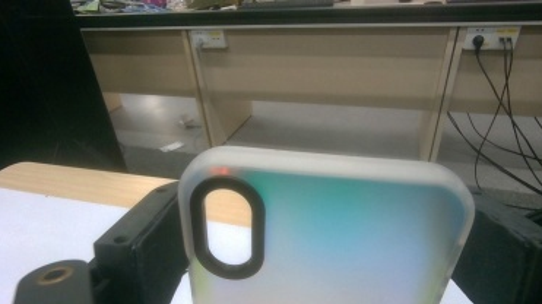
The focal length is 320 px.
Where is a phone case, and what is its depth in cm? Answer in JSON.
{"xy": [361, 219], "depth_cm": 7.5}
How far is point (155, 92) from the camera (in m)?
1.761
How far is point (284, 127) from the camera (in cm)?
209.5
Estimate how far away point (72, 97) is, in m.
1.265
